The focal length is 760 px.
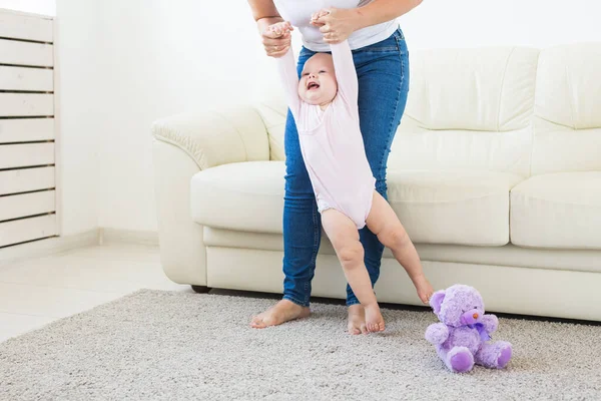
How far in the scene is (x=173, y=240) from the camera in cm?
242

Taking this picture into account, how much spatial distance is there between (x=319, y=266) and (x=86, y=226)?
1.59 meters

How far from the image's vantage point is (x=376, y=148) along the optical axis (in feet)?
6.30

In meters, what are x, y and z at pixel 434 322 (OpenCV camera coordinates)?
(0.36, 0.33, 2.03)

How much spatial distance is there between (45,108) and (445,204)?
187 centimetres

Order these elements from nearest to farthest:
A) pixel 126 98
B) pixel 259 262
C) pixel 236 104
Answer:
pixel 259 262 → pixel 236 104 → pixel 126 98

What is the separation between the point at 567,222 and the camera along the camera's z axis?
6.30ft

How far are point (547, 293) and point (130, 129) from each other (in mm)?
2092

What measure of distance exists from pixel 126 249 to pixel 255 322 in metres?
1.48

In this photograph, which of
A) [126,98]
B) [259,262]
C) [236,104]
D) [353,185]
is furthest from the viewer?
[126,98]

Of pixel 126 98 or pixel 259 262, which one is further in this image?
pixel 126 98

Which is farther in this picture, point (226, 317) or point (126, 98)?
point (126, 98)

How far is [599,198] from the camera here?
1.90m

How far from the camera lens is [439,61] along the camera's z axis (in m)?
2.65

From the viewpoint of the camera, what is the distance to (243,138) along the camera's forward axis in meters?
2.59

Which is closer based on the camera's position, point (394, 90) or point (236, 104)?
point (394, 90)

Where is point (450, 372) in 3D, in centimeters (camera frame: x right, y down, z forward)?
(32, 37, 164)

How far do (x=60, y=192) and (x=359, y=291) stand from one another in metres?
1.80

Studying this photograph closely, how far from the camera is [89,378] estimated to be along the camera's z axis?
5.32 feet

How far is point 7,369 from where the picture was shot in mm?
1688

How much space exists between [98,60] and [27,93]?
485mm

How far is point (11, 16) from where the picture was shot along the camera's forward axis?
2936 millimetres

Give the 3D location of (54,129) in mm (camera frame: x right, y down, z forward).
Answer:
(-1040, -299, 3205)
